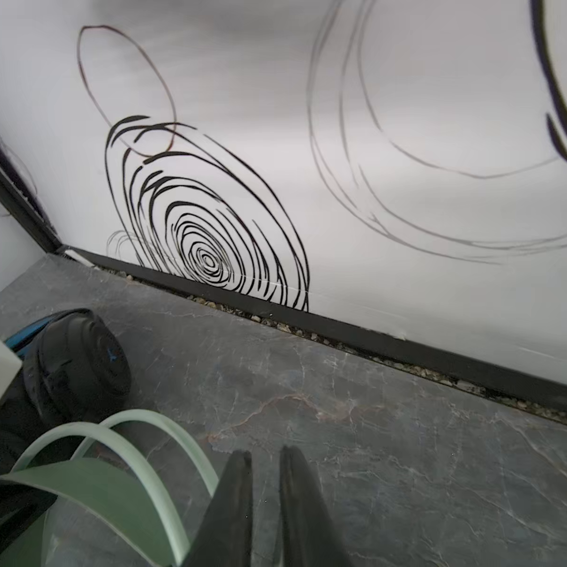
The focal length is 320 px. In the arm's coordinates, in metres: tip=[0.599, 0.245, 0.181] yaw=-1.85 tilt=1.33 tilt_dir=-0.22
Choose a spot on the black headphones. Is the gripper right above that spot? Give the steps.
Black headphones: at (80, 358)
Going straight down, the gripper lands: below the image
Offset right in the image ≈ -0.173 m
Offset up in the image ≈ 0.123 m
Image right, in the arm's axes = (cos(yaw), sin(yaw)) = (cos(-1.85), sin(-1.85)) = (-0.276, -0.961)
Image up, in the arm's axes = (-sin(yaw), cos(yaw)) = (0.961, -0.276)
Move = offset right × image right + offset up × image up = -0.173 × (-0.276, -0.961) + 0.123 × (0.961, -0.276) = (0.166, 0.132) m
Target = tip + move = (0.599, 0.245) + (0.166, 0.132) = (0.765, 0.377) m
Distance to move = √(0.166² + 0.132²) = 0.212 m
Lined up (within 0.02 m)? 0.212 ≥ 0.02, so no
